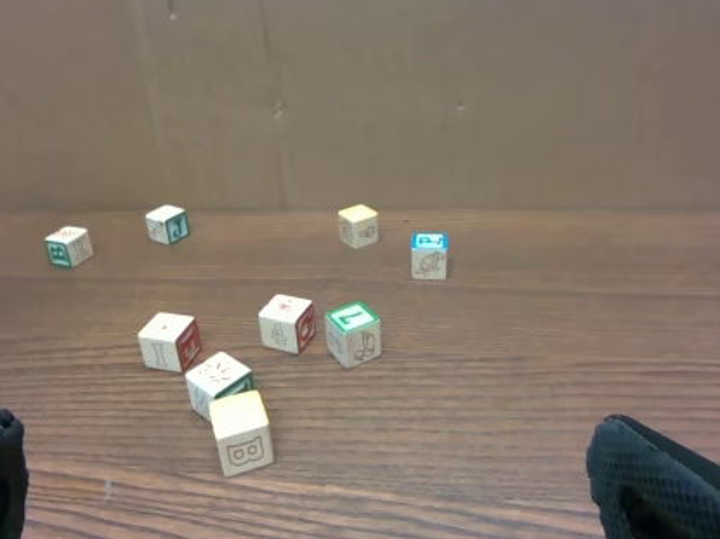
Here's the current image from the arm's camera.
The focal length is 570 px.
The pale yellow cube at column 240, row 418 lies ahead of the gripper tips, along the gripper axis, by 7 inches.
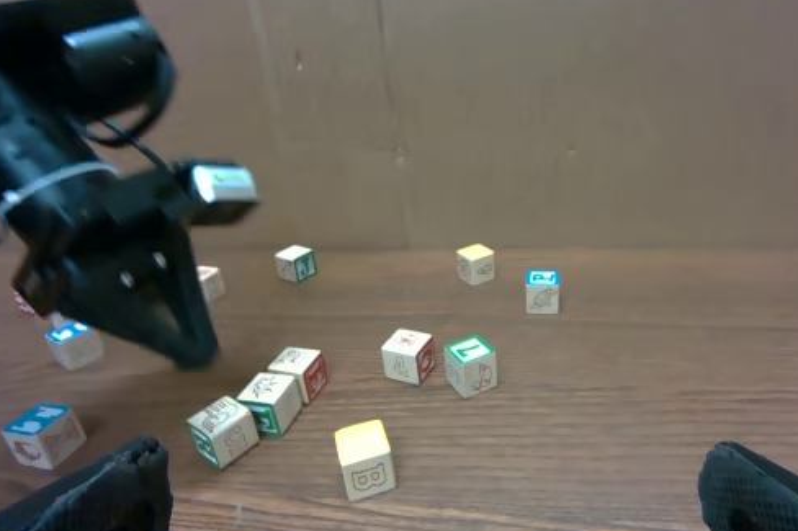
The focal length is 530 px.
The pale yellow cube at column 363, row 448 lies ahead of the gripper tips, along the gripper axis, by 7 inches.
